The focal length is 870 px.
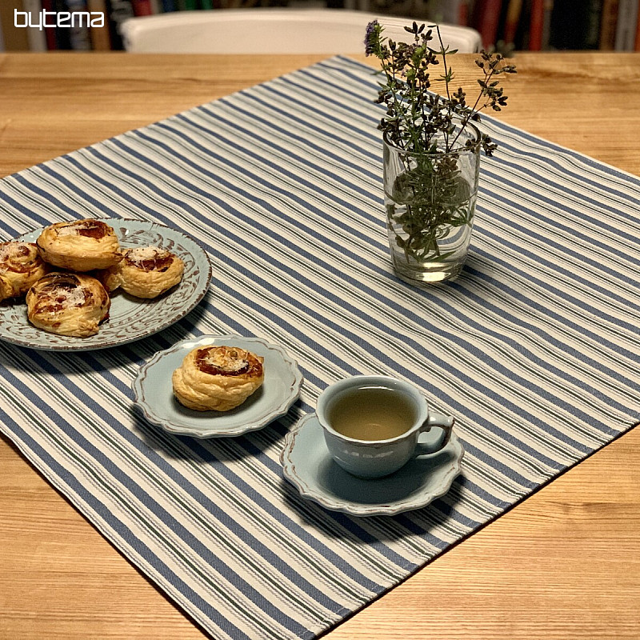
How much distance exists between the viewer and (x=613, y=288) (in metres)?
1.09

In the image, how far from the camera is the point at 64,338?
979 mm

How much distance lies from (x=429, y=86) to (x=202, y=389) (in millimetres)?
442

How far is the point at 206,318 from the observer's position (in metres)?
1.06

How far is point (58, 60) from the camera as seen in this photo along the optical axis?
5.89 ft

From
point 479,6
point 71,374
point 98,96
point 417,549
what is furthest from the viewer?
point 479,6

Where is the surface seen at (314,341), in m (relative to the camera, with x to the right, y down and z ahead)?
(-0.01, 0.02, 1.02)

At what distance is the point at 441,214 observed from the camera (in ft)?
3.43

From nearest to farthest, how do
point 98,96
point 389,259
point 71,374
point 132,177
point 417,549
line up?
1. point 417,549
2. point 71,374
3. point 389,259
4. point 132,177
5. point 98,96

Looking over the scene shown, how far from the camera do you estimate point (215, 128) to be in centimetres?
154

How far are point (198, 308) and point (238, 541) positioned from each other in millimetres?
385

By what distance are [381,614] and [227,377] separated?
0.28 m

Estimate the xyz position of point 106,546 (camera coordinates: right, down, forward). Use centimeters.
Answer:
(-19, 20, 77)

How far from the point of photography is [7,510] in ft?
2.67

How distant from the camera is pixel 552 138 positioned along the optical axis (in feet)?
4.83

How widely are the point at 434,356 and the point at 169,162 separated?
66 centimetres

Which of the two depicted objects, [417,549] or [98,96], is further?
[98,96]

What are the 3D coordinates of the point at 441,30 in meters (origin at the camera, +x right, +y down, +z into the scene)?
(0.25, -0.60, 1.81)

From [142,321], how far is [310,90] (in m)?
0.79

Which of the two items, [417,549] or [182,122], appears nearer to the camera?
[417,549]

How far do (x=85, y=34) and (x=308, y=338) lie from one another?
2.06 meters

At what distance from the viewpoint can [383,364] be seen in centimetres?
98

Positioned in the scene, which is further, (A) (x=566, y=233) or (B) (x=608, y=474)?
(A) (x=566, y=233)
